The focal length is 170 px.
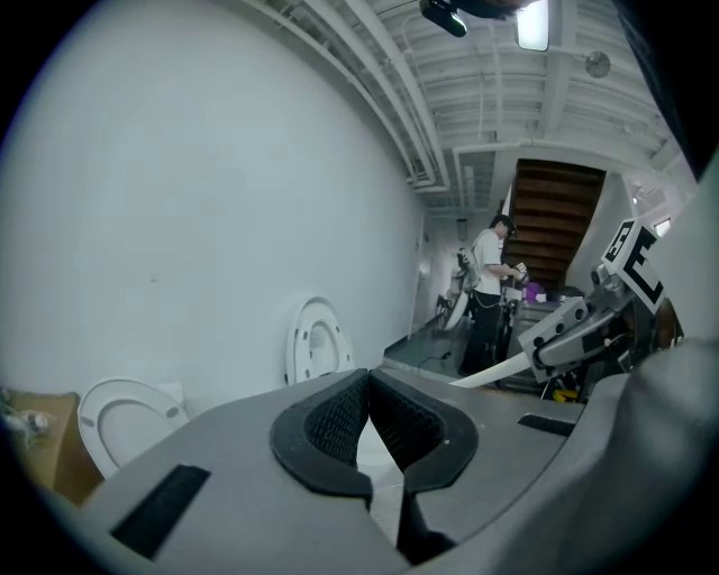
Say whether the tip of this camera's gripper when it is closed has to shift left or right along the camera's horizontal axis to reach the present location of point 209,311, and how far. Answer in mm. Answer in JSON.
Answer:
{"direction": "left", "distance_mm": 621}

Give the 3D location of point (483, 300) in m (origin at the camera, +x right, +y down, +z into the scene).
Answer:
(1.126, 0.129, 1.406)

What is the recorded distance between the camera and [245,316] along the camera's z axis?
0.668m

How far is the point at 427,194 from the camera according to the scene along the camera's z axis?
267.0 cm

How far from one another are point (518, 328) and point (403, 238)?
1.618m

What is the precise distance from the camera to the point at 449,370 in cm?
164.6

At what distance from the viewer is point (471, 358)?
1541 mm

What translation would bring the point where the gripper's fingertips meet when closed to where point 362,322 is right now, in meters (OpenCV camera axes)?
(-0.020, 0.267, 1.373)

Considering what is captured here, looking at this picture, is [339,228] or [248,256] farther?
[339,228]

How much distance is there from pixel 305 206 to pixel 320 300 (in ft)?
1.793

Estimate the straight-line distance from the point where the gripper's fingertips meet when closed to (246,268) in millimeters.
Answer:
771

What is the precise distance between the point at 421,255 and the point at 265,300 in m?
2.602

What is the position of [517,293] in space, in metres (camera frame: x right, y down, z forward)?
(1.953, 0.088, 1.733)

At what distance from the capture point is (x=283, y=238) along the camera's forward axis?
796 mm

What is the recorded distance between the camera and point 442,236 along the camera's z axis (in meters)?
3.920

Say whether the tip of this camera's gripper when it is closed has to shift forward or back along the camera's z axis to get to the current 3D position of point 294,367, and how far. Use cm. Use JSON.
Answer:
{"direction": "forward", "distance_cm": 58.4}

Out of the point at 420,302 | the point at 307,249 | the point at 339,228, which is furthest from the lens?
the point at 420,302

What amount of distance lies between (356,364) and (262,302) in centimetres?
105.3

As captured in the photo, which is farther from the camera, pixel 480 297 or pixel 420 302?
pixel 420 302

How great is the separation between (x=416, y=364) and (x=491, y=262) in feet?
4.301

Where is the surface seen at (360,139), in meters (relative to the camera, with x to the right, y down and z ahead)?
(-0.031, -1.241, 1.171)

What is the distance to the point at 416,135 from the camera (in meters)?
1.278

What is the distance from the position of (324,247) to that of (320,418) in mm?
1041

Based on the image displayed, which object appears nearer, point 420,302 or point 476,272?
point 476,272

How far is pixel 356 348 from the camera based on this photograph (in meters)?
1.438

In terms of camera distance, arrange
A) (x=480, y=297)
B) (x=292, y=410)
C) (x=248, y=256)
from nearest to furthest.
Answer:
(x=292, y=410)
(x=248, y=256)
(x=480, y=297)

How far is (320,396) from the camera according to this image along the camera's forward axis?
0.237 ft
